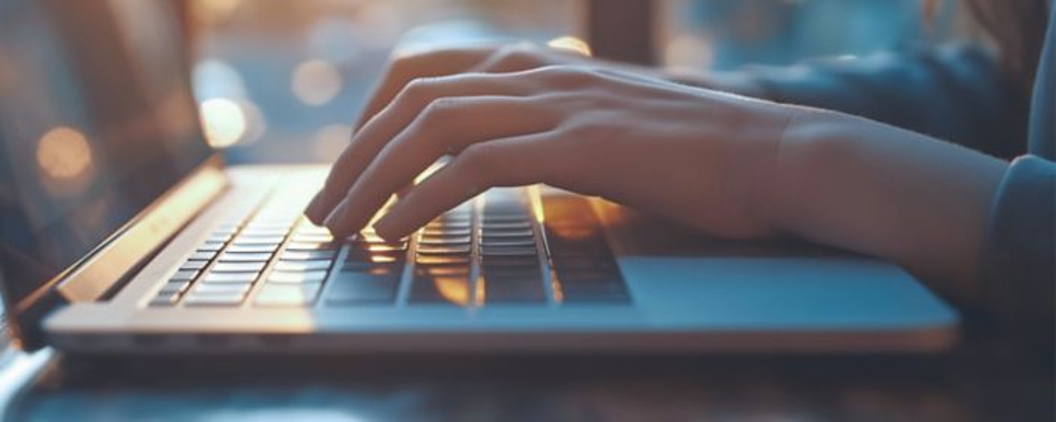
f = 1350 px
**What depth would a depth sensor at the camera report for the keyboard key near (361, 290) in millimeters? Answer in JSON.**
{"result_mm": 328}

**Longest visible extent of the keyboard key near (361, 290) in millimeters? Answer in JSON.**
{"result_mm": 18}

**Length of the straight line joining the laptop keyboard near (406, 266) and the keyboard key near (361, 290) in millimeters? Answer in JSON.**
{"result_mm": 23}

